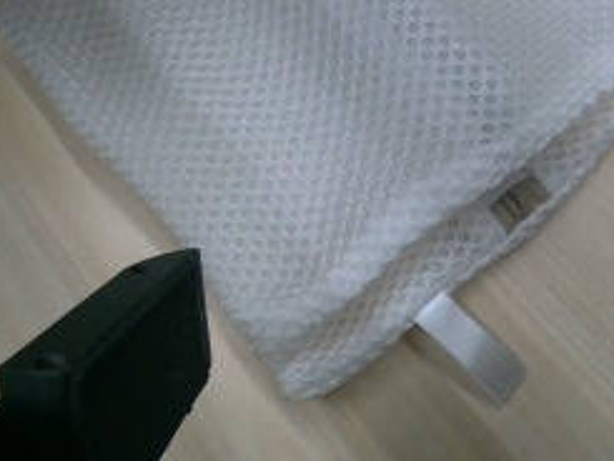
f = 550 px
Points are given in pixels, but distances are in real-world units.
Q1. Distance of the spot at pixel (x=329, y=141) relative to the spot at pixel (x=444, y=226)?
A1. 4.2cm

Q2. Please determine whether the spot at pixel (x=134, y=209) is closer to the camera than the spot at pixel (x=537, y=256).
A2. no

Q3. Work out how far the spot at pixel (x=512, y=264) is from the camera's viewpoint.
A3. 14.0cm

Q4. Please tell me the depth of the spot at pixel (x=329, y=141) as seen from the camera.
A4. 15.8cm

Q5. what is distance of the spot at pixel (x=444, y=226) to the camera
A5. 14.2cm

